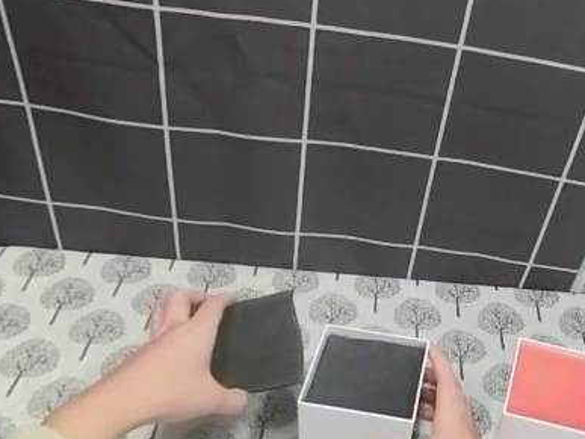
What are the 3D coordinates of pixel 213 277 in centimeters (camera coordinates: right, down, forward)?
(-7.9, 6.8, 77.2)

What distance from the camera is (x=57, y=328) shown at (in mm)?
721

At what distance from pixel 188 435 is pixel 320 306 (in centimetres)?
19.6

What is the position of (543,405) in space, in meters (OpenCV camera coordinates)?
(0.197, 0.164, 0.535)

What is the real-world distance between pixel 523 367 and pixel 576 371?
0.148 feet

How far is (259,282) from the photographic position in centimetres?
76.5

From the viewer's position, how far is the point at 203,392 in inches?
19.74

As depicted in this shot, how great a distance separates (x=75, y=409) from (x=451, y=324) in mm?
386

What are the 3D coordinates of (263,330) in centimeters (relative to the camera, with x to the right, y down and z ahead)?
(-2.1, 9.8, 58.3)

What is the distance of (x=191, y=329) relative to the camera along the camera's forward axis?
53.6 centimetres

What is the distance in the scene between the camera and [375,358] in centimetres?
61.0

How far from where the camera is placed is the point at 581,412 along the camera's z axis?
0.529m

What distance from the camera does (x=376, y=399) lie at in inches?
24.08

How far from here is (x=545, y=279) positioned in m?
0.741

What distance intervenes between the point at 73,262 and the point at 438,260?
1.242ft

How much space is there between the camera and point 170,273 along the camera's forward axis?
781mm
